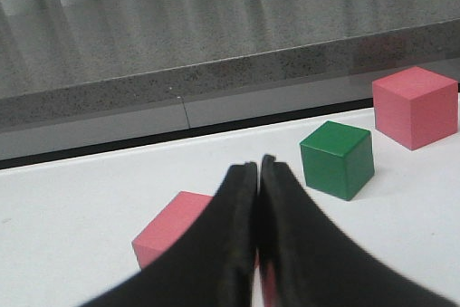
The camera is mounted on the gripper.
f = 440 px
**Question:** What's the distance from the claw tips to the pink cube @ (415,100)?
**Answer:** 356 millimetres

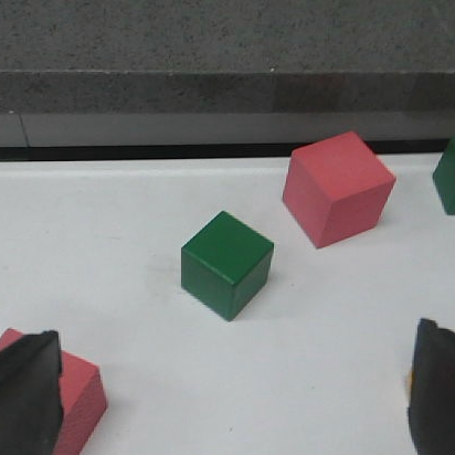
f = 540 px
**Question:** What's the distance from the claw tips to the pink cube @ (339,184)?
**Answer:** 312 millimetres

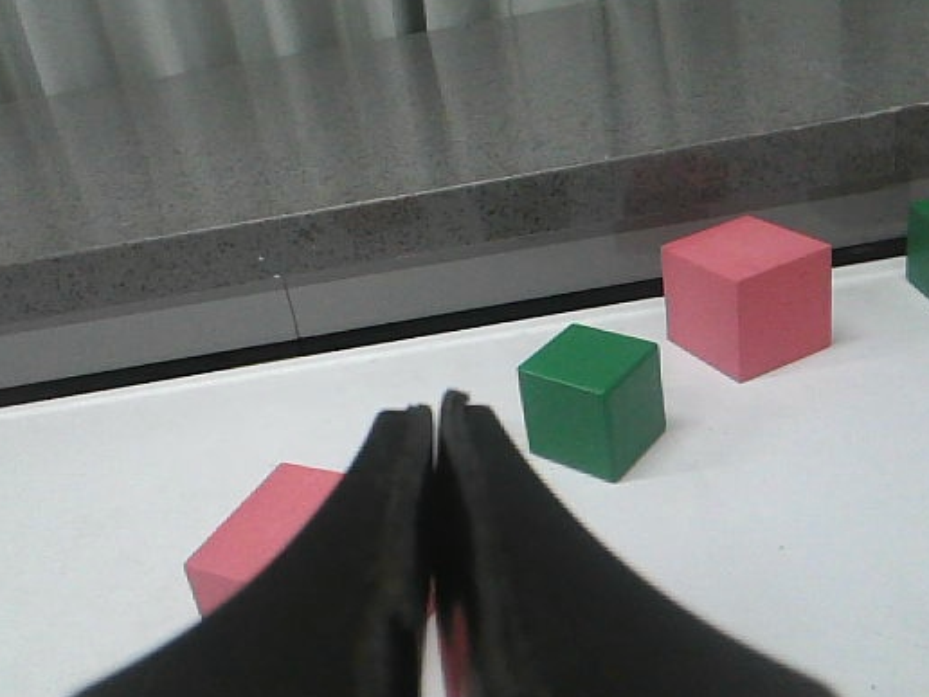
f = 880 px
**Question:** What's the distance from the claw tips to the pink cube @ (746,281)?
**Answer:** 356 millimetres

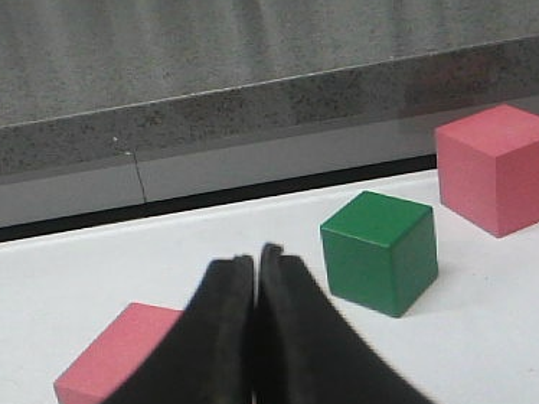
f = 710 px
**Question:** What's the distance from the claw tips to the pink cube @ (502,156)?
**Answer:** 356 millimetres

